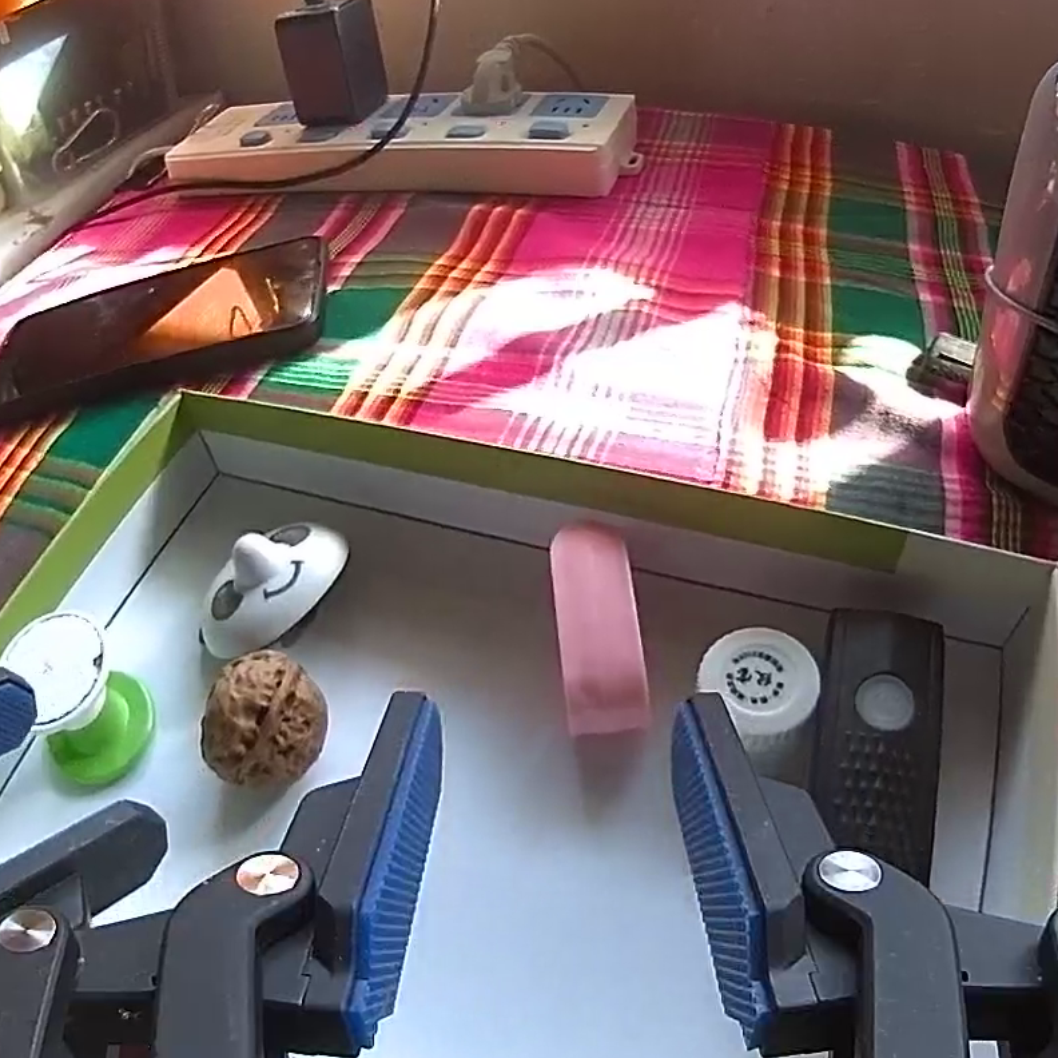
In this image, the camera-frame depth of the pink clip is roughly 0.181 metres.
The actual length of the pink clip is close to 0.048 metres.
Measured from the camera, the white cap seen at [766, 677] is 0.169 metres away.
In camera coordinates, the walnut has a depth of 0.165 metres.
